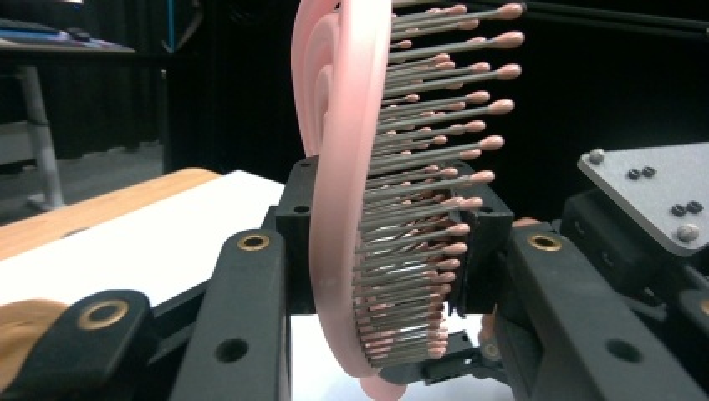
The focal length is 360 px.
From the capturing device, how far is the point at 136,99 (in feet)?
7.130

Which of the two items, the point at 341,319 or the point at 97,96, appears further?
the point at 97,96

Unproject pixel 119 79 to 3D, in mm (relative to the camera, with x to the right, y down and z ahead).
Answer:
(-1339, -694, 2052)

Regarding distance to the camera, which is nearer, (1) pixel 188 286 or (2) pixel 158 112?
(1) pixel 188 286

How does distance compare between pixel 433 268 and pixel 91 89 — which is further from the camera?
pixel 91 89

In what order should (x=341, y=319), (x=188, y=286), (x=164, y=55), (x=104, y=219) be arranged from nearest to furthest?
(x=341, y=319) → (x=188, y=286) → (x=104, y=219) → (x=164, y=55)

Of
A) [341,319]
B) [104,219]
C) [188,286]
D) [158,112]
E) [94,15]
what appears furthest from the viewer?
[158,112]

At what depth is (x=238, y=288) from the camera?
6.3 centimetres

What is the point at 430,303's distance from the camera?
9.3 centimetres

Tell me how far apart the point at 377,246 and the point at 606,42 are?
94.8 centimetres

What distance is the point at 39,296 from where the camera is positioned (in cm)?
29.6

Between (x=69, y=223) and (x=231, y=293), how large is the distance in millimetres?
484

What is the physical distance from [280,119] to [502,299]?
4.272 ft

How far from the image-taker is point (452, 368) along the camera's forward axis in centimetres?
16.7

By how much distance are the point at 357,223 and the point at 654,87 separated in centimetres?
95.1

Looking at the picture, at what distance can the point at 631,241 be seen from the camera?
148 mm

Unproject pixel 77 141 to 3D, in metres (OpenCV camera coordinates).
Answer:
(-1.524, -0.329, 1.982)

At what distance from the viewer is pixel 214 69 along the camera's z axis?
1297 millimetres

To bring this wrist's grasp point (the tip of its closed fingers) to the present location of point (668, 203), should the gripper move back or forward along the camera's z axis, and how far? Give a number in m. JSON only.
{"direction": "forward", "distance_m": 0.033}

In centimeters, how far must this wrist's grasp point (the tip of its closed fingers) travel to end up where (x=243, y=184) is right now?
47.7

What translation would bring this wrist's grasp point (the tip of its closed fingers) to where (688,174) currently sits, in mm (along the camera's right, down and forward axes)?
(133, -6, 41)

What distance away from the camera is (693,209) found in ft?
0.444

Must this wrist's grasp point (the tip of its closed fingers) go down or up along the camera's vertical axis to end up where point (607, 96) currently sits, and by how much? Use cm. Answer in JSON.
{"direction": "up", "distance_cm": 22.9}

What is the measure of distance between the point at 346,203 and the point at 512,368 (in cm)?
4.9

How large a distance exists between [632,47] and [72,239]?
1019 mm

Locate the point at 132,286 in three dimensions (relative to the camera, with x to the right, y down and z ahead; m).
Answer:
(-0.198, 0.077, 0.323)

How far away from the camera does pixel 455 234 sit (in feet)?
0.282
